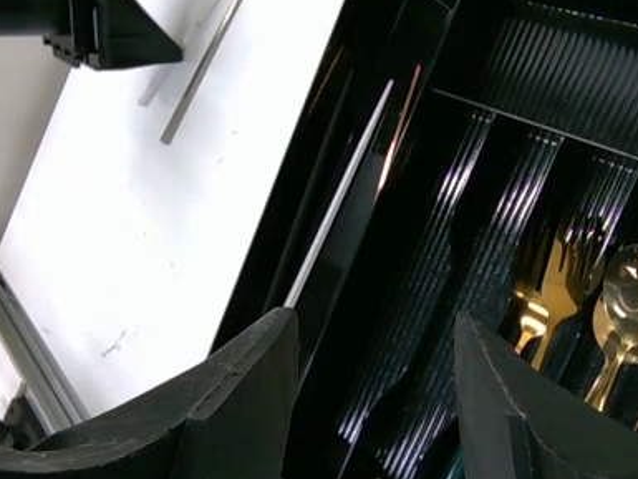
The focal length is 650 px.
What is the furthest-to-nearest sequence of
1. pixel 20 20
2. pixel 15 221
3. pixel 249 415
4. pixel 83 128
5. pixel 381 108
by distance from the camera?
pixel 15 221, pixel 83 128, pixel 20 20, pixel 381 108, pixel 249 415

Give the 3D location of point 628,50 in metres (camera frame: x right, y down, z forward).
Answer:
(0.163, -0.100, 0.324)

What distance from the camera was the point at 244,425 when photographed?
10.3 centimetres

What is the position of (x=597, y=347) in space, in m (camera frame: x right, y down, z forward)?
(0.140, 0.054, 0.312)

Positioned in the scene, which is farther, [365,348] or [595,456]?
[365,348]

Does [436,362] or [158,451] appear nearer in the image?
[158,451]

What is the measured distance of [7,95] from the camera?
734 mm

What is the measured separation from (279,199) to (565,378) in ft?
0.69

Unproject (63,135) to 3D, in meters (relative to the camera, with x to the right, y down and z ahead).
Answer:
(-0.268, -0.111, 0.726)

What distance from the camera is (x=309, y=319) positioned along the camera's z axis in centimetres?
45.2

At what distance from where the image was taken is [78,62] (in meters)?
0.53

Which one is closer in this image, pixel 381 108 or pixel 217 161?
pixel 381 108

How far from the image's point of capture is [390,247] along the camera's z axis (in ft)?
1.27

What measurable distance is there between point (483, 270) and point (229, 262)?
0.23 meters

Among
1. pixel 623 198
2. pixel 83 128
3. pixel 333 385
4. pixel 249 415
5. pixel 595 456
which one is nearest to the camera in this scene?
pixel 595 456

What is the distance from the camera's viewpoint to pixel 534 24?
36.3 cm

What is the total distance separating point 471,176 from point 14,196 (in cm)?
62.6

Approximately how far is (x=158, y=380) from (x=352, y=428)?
219 millimetres

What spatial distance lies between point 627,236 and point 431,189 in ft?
0.41

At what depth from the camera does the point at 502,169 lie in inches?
14.02

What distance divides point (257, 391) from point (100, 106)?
627 millimetres

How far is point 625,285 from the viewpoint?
10.85 inches

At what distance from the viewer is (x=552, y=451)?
2.62 inches
